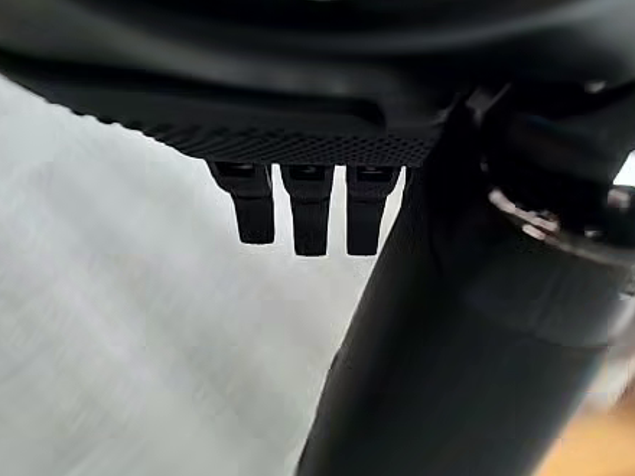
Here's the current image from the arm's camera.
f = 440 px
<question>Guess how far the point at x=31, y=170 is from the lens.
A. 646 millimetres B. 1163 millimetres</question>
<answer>A</answer>
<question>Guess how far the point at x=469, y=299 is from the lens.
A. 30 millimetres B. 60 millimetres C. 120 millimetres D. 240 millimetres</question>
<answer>B</answer>
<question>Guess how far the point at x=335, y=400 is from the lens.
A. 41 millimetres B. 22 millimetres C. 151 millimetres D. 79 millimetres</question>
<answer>D</answer>
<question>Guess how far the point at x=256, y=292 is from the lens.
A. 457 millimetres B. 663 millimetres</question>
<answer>B</answer>
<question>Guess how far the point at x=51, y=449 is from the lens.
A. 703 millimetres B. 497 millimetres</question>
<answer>B</answer>
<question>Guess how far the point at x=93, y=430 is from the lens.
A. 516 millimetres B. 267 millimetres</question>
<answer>A</answer>
